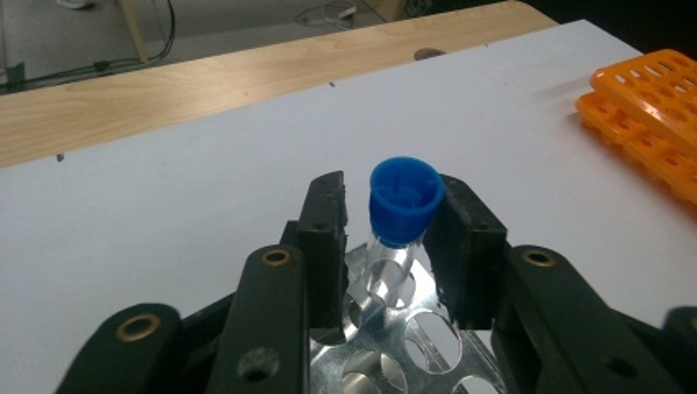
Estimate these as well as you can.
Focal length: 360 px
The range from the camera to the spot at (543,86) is 355 mm.
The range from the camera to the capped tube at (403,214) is 69 mm.
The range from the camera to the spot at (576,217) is 254 mm.
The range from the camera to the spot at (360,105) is 295 mm.
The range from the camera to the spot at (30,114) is 263 mm.
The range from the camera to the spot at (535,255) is 73 mm.
